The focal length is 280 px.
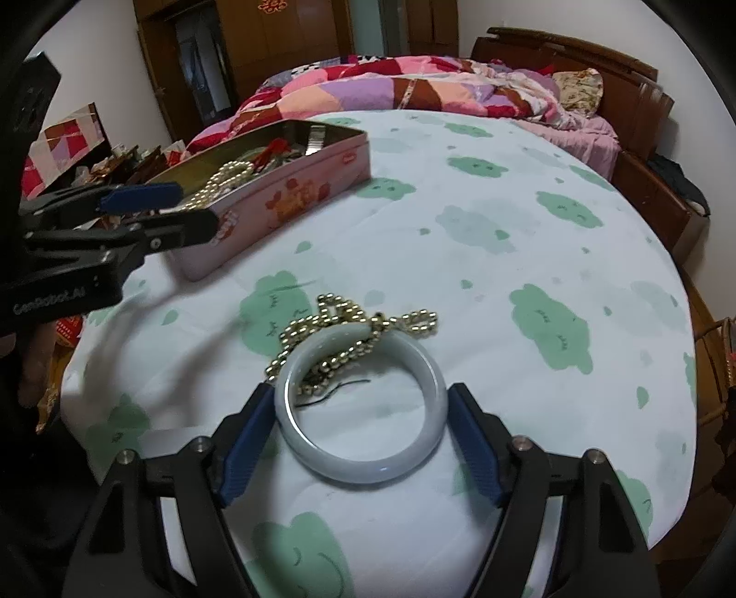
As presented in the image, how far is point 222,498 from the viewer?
57 millimetres

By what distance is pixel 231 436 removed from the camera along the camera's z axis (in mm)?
75

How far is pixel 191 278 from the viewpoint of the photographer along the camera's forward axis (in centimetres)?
17.9

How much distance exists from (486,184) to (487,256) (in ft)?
0.349

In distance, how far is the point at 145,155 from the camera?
1.384 meters

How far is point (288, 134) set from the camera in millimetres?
298

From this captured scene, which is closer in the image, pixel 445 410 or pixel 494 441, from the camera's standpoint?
pixel 494 441

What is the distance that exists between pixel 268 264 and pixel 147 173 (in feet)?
7.129

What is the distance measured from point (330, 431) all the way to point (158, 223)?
121 millimetres

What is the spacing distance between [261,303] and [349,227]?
8.6 cm

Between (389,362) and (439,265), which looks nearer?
(389,362)

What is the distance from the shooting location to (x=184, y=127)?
7.892ft

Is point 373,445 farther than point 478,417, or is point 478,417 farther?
point 373,445

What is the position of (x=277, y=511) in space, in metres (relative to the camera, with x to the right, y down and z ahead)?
(-0.032, 0.077, 0.087)

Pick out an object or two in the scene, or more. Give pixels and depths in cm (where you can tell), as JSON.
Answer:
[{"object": "pink tin", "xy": [276, 203], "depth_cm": 19.5}, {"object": "gold bead chain", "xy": [352, 353]}, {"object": "pale jade bangle", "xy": [361, 405]}]

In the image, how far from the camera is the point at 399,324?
0.142 m

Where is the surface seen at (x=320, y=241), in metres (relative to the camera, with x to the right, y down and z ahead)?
(-0.028, -0.052, 0.194)

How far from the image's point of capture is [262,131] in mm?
273
